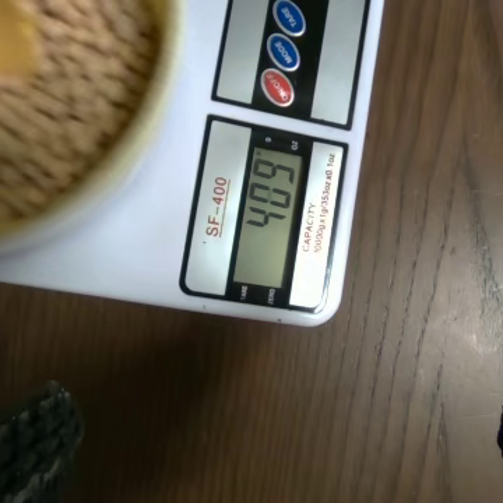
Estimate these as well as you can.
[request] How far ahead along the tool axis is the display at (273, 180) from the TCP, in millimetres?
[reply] 99
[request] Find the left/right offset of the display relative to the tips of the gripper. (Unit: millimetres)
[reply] 7 to the left
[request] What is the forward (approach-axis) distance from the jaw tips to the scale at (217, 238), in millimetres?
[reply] 84
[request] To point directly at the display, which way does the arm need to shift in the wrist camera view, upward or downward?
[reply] up
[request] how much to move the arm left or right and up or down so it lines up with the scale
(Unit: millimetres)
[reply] 28 to the left; 2 up
